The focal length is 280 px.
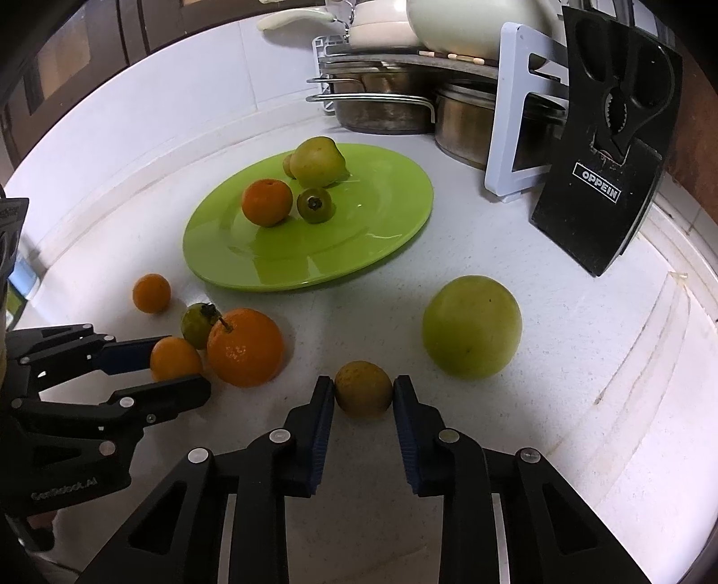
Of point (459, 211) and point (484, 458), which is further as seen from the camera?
point (459, 211)

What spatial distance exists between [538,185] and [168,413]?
364 millimetres

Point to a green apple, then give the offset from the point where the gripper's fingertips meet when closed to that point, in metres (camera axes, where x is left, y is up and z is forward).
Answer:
(471,326), offset (-0.043, 0.029, -0.023)

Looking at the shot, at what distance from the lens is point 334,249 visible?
179mm

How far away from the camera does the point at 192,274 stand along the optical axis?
0.637 feet

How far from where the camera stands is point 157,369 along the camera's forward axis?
0.112 meters

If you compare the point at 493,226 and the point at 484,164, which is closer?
the point at 493,226

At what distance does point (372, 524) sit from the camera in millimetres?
94

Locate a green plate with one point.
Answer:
(395, 210)

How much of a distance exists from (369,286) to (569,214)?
0.550 feet

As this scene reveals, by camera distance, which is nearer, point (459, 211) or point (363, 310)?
point (363, 310)

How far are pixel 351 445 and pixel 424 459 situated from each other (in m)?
0.055

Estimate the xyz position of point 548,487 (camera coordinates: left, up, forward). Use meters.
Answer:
(-0.049, -0.048, 0.050)

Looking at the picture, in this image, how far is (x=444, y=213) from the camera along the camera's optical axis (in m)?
0.215

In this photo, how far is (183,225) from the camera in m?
0.244

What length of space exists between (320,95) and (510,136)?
0.250 meters

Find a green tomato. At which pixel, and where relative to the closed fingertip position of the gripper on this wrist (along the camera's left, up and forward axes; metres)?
[197, 324], offset (0.095, 0.028, 0.007)

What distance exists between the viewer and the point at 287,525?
9.4 centimetres

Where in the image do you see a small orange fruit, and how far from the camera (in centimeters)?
(175, 358), 11.5 centimeters

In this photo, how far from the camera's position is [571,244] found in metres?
0.171

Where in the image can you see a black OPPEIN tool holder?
(601, 170)

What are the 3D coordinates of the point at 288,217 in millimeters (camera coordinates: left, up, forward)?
(63, 76, 216)

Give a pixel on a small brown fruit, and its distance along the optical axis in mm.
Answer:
(363,388), 109 mm
